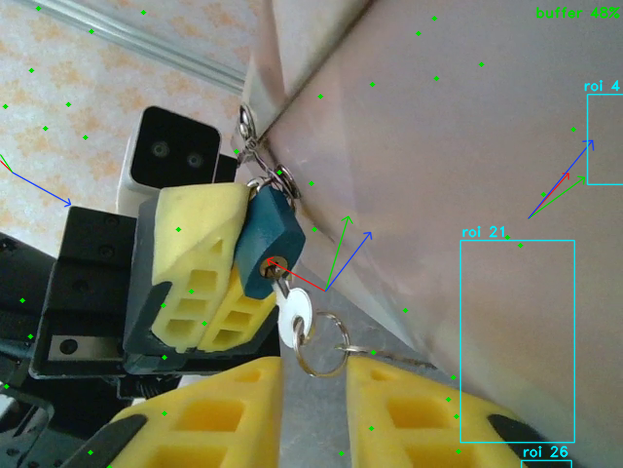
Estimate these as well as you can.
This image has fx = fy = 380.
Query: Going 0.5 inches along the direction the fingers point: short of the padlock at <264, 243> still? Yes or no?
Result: yes
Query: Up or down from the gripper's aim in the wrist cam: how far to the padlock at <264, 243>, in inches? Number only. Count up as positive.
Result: 0.9
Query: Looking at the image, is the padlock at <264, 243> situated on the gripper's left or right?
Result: left
